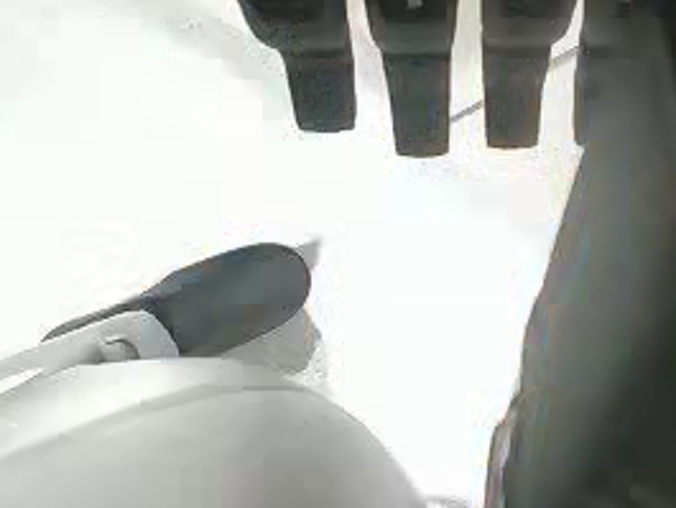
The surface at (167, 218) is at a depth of 24.8 inches.
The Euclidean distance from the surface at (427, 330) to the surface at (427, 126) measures 19.8 inches.
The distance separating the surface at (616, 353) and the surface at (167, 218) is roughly 23.1 inches.
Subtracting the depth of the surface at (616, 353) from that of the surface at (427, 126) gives 3.5 inches.
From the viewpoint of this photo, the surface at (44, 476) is 4.1 inches away.
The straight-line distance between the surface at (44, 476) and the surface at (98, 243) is 21.1 inches.
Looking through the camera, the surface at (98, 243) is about 24.5 inches away.
